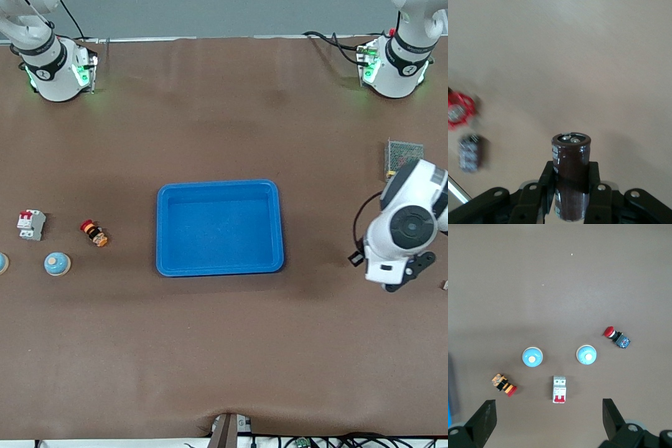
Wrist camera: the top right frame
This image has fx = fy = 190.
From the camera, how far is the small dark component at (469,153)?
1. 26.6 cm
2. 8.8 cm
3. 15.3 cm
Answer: 1.
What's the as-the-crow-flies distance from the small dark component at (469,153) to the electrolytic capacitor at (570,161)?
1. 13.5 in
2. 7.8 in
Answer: 2.
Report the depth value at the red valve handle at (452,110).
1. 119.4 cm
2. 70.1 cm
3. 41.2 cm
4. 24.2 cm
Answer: 4.
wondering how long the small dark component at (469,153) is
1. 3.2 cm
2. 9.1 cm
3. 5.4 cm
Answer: 3.
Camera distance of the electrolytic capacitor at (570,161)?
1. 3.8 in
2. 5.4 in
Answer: 2.
